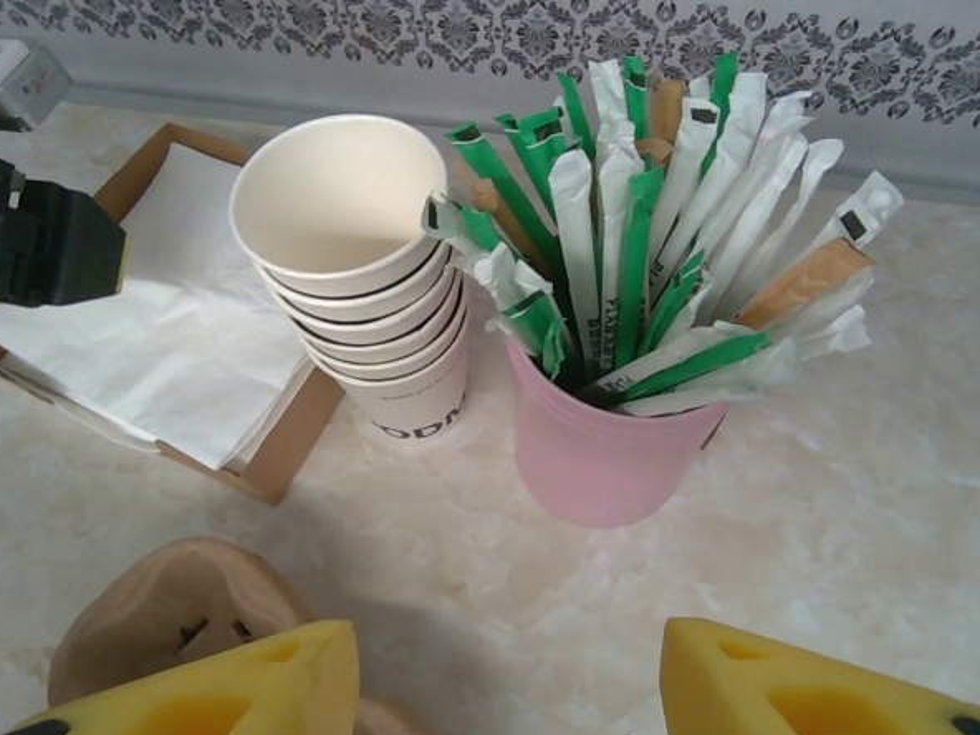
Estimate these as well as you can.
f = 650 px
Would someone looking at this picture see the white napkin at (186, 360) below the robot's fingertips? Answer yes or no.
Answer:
No.
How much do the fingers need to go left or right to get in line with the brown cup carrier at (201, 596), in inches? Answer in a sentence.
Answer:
The side offset from the fingertips to the brown cup carrier at (201, 596) works out to 6.2 in to the left.
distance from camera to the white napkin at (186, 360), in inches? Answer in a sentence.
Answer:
The z-distance from the camera to the white napkin at (186, 360) is 15.6 in.
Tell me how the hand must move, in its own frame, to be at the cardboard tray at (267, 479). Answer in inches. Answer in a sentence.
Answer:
Using the gripper's own axes, the move from the fingertips to the cardboard tray at (267, 479) is 5.4 in to the left, 5.2 in down and 10.0 in forward.
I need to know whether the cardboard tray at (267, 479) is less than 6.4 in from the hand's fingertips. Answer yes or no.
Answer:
No.
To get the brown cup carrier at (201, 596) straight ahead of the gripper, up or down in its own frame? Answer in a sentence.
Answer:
In gripper coordinates, pointing straight at the brown cup carrier at (201, 596) requires the gripper to move down.
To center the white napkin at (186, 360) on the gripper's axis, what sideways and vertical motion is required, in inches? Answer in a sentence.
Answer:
In the gripper's frame, pointing the fingers straight at the white napkin at (186, 360) calls for a shift of 7.7 in to the left and 3.0 in down.
